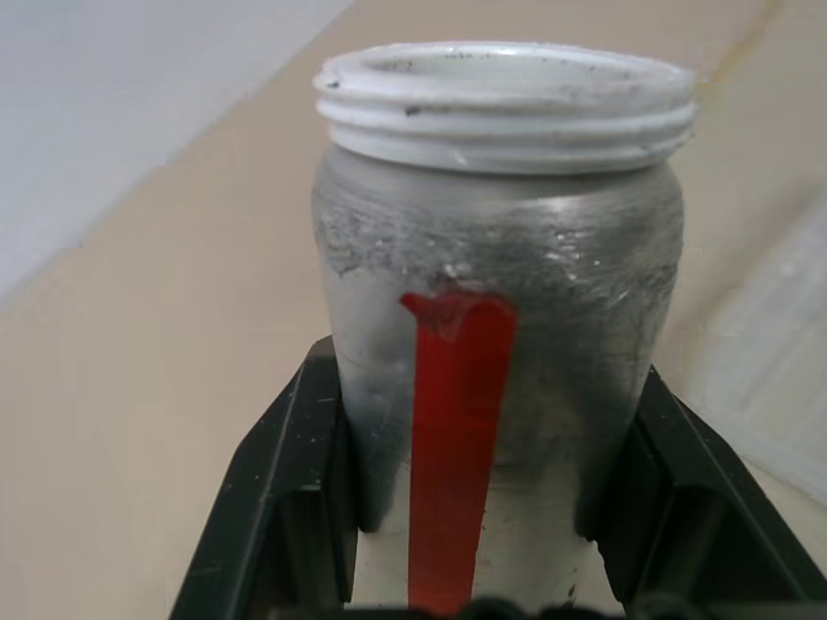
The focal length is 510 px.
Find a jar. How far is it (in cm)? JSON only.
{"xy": [498, 260], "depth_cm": 5.4}
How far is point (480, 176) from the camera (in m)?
0.054
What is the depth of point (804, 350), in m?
0.161
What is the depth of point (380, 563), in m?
0.076
